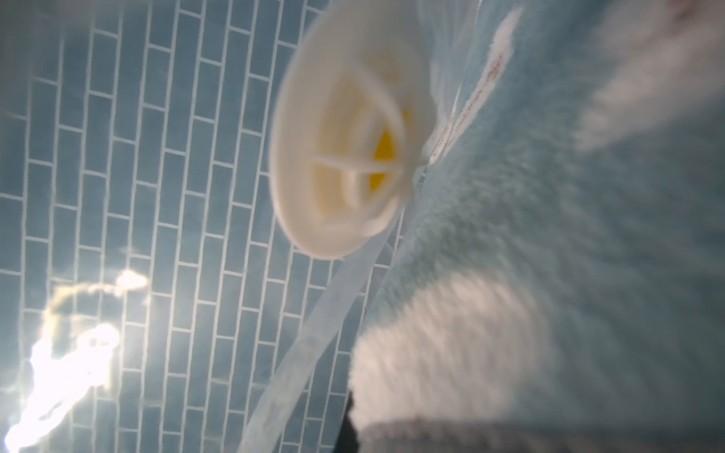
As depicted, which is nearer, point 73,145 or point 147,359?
point 73,145

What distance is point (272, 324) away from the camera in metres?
0.525

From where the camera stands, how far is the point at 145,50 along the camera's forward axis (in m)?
0.432

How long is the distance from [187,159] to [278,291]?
284 millimetres

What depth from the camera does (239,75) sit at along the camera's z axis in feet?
1.493

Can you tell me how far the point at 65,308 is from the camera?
47.0 centimetres

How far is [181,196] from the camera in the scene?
46.9 cm

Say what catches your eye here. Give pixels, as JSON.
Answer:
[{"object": "blanket", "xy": [568, 234]}]

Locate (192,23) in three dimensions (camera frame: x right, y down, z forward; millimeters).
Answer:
(-297, -336, 436)

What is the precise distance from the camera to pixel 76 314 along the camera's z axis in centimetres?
47.4

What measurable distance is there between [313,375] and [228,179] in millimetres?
415

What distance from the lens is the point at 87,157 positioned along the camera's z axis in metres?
0.442

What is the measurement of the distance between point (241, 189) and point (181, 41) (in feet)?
0.817

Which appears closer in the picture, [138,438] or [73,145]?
[73,145]

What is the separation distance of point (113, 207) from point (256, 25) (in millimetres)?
396

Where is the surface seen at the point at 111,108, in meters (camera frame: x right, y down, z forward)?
(-0.437, -0.203, 0.437)

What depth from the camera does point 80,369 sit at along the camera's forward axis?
1.608 feet
